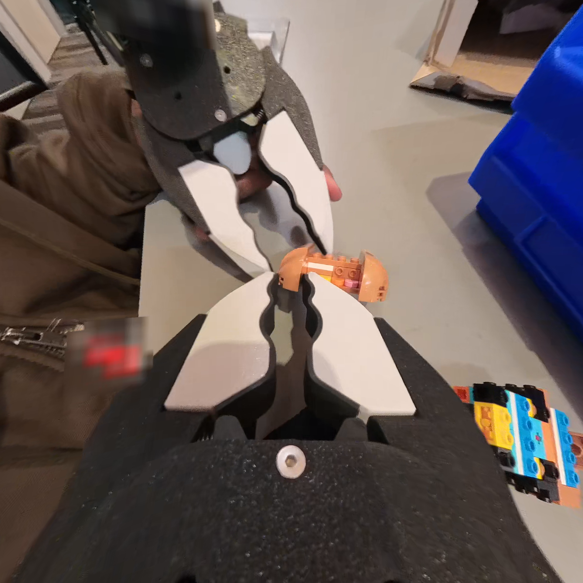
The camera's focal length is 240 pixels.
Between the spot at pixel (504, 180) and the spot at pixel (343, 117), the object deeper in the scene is the spot at pixel (343, 117).
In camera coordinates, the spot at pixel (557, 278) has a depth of 146 mm.
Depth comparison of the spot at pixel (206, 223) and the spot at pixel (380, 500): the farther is the spot at pixel (206, 223).
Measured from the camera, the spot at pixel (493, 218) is 193 mm away.
